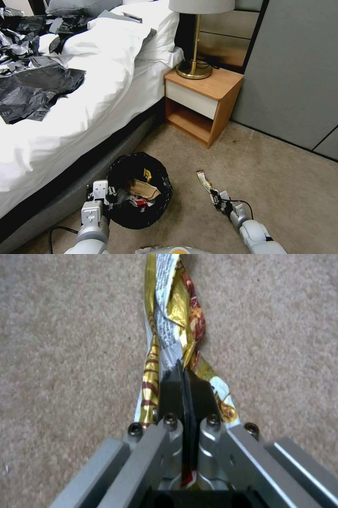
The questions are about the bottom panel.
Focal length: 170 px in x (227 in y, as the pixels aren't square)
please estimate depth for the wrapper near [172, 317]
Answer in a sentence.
The range from the camera to the wrapper near [172, 317] is 15.1 cm.

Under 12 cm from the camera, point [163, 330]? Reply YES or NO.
NO

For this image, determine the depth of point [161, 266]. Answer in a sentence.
The distance from the camera to point [161, 266] is 15.9 cm.

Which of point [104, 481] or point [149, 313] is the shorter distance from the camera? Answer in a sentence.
Measured from the camera, the closer of point [104, 481] and point [149, 313] is point [104, 481].

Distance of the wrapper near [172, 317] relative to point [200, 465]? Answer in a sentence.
The distance from point [200, 465] to the wrapper near [172, 317] is 9.6 cm.

